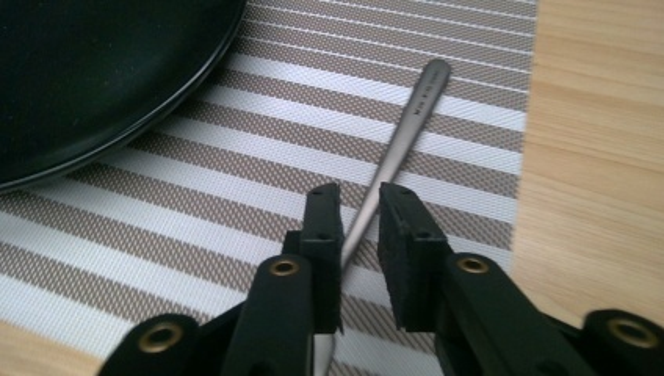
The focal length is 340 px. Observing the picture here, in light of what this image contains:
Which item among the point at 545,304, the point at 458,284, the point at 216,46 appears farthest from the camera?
the point at 216,46

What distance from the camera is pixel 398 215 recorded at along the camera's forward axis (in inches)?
3.33

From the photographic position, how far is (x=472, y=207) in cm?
14.0

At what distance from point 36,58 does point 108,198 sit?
93 millimetres

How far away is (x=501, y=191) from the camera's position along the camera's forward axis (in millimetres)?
142

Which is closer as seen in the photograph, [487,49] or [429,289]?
[429,289]

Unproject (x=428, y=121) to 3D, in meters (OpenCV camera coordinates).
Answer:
(0.045, -0.031, 0.158)

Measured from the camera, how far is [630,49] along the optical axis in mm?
169

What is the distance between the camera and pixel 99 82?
16.6 centimetres

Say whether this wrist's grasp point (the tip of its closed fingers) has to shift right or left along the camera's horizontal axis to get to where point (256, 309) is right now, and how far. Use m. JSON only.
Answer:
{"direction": "left", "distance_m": 0.022}

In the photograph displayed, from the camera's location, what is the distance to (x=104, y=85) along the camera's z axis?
0.540ft

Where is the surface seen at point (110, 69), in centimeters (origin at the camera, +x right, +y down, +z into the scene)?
(-11.0, -5.9, 16.9)

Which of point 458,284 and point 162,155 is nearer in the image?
point 458,284

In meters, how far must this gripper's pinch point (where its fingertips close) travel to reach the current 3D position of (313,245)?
0.041

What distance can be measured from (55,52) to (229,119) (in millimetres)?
103

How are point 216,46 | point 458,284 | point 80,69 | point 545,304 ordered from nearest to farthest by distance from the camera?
point 458,284 → point 545,304 → point 216,46 → point 80,69

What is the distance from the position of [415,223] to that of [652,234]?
11.8 cm

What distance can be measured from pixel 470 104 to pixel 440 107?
0.047ft

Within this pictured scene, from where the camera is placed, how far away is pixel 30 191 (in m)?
0.153

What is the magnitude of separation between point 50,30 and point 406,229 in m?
0.220

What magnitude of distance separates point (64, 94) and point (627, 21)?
0.287 m

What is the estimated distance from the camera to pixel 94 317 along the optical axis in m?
0.130

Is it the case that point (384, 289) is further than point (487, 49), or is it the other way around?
point (487, 49)

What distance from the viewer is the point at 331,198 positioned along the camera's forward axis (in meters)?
0.093

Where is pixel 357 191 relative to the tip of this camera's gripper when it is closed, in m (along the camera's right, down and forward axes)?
(0.002, -0.005, 0.033)

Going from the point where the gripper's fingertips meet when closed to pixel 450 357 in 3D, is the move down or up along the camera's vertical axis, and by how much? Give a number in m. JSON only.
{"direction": "down", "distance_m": 0.027}

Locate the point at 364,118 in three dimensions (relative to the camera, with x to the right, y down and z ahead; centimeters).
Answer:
(1.5, -3.3, 16.0)
